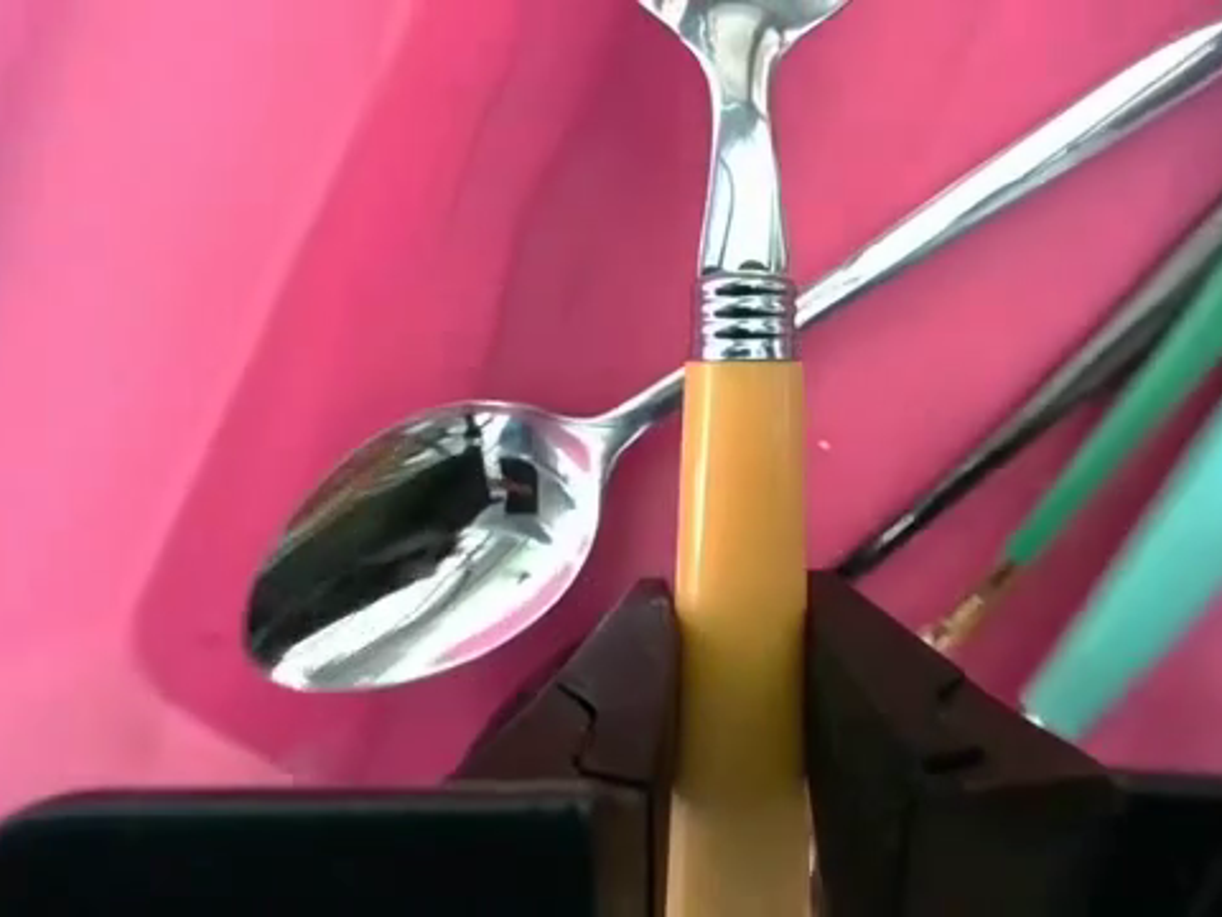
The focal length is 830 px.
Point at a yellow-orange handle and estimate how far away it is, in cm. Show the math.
Location: (737, 854)
Endpoints: (683, 639), (800, 639)
Size in the image = 800 − 683 = 117 px
Physical size ≈ 1.3 cm
Distance from the camera = focal length × physical size / size in the image = 830 × 1.3 / 117 = 9.2 cm
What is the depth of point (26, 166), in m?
0.144
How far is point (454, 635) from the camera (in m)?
0.131
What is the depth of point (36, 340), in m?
0.148
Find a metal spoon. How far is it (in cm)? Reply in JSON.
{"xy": [439, 538], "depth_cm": 12.9}
